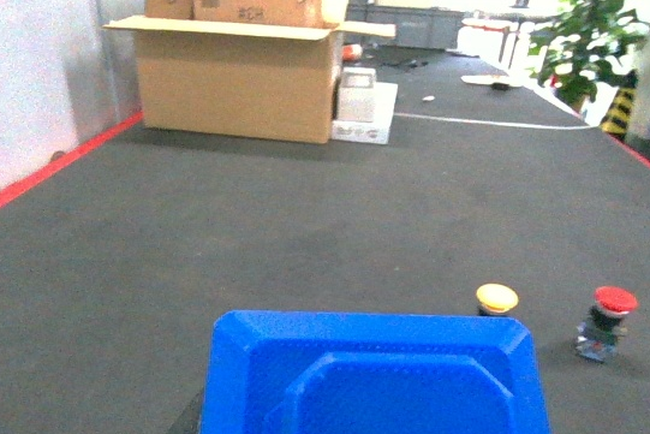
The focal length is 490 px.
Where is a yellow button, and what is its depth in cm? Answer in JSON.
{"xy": [499, 298], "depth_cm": 49.3}
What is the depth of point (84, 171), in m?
0.96
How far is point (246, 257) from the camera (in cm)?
70.0
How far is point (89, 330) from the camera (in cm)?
55.0
